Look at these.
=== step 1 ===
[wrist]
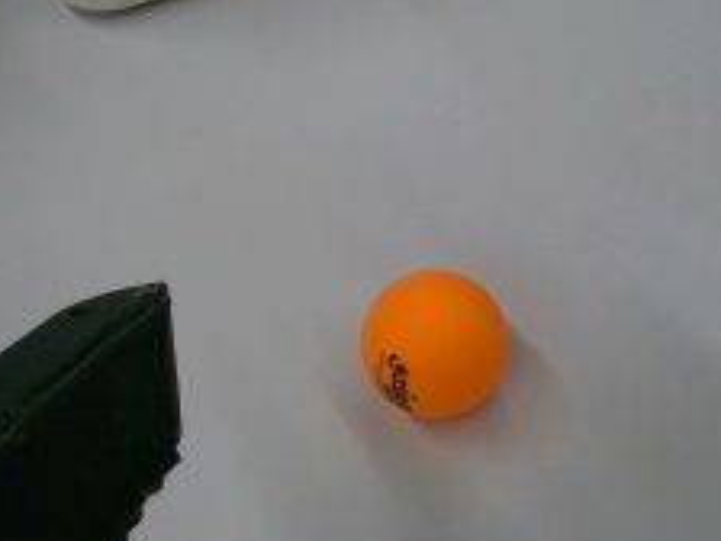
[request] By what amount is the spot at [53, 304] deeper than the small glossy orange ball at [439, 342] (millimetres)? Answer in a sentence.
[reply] The difference in camera distance, the spot at [53, 304] minus the small glossy orange ball at [439, 342], is 72 mm.
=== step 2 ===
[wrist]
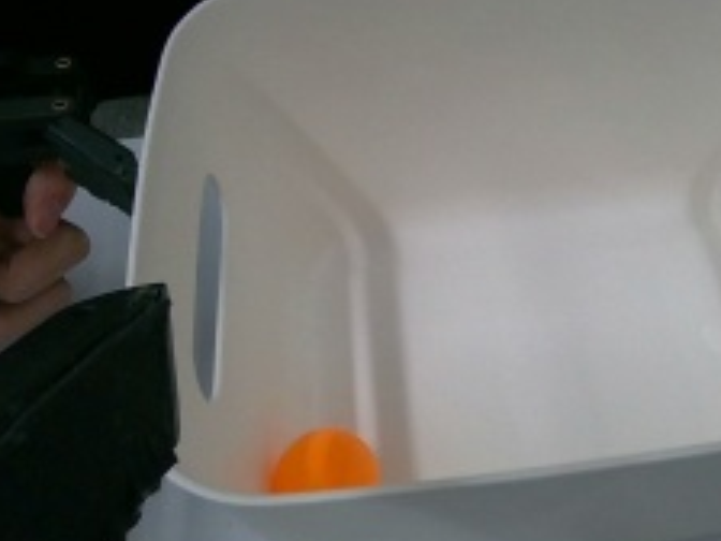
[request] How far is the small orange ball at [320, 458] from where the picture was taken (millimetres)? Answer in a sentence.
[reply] The small orange ball at [320, 458] has a depth from the camera of 259 mm.
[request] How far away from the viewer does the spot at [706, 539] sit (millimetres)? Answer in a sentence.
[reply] The spot at [706, 539] is at a depth of 268 mm.
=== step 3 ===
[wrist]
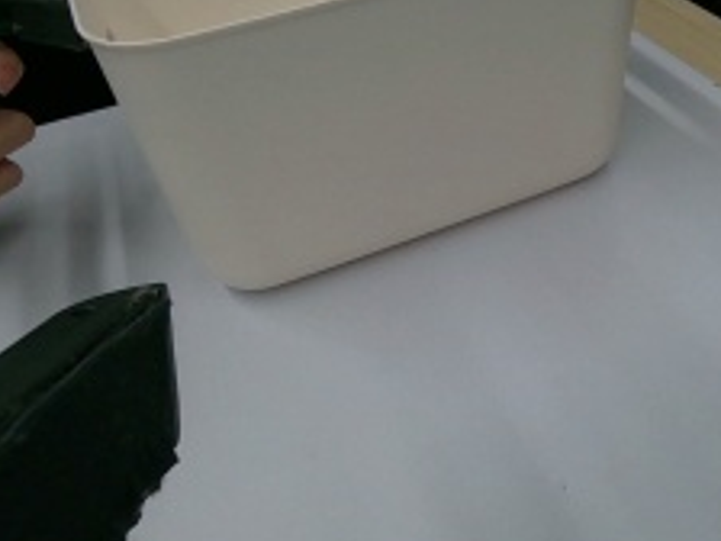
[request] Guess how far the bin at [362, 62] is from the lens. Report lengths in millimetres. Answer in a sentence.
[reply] Relative to the camera, the bin at [362, 62] sits at a depth of 294 mm.
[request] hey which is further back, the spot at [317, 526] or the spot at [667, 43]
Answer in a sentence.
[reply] Measured from the camera, the farther of the spot at [317, 526] and the spot at [667, 43] is the spot at [667, 43].
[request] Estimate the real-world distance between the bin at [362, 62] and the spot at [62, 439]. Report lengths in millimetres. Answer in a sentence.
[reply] In the real scene, the bin at [362, 62] and the spot at [62, 439] are separated by 250 mm, point to point.
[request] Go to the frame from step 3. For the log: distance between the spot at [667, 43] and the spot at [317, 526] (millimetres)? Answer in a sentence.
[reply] The distance separating the spot at [667, 43] and the spot at [317, 526] is roughly 445 mm.
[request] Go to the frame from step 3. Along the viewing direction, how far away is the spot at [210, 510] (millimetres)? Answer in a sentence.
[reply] The range from the camera to the spot at [210, 510] is 294 mm.
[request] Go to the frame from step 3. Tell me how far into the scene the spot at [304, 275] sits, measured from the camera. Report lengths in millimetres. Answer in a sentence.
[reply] Along the camera's viewing axis, the spot at [304, 275] is 368 mm out.
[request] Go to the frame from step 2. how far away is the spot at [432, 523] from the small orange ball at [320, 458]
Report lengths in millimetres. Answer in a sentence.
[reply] The real-world distance between the small orange ball at [320, 458] and the spot at [432, 523] is approximately 87 mm.
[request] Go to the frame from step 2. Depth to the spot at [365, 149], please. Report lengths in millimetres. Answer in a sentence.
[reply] The distance between the camera and the spot at [365, 149] comes out to 317 mm.
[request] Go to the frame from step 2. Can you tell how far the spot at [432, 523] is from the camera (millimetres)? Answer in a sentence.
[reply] The range from the camera to the spot at [432, 523] is 178 mm.
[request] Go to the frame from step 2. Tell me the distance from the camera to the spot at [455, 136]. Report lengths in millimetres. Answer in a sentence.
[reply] Looking through the camera, the spot at [455, 136] is about 316 mm away.
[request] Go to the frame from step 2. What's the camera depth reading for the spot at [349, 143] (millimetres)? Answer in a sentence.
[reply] From where the picture was taken, the spot at [349, 143] is about 312 mm away.
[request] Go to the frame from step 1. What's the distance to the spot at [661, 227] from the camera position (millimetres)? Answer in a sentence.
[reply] In camera coordinates, the spot at [661, 227] has a depth of 231 mm.
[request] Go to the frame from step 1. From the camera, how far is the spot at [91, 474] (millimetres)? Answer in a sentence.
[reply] Looking through the camera, the spot at [91, 474] is about 72 mm away.
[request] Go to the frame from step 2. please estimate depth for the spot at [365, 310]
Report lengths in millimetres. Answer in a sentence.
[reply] From the lens, the spot at [365, 310] is about 340 mm away.
